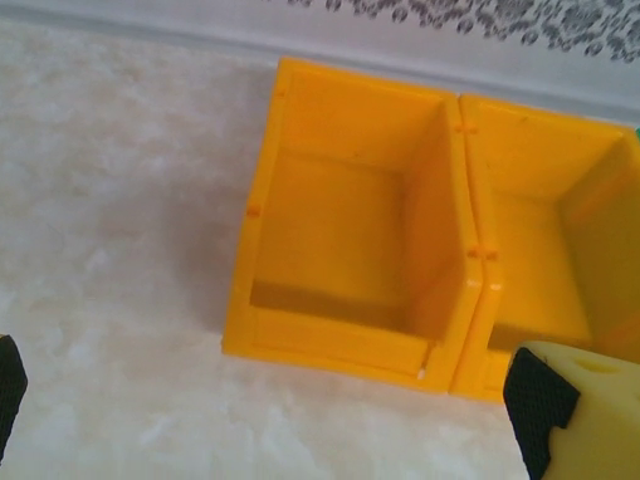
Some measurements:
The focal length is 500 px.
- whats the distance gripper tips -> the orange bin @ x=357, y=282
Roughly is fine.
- 0.24 m
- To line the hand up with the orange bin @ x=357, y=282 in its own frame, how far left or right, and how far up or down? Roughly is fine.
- right 0.06 m, down 0.13 m
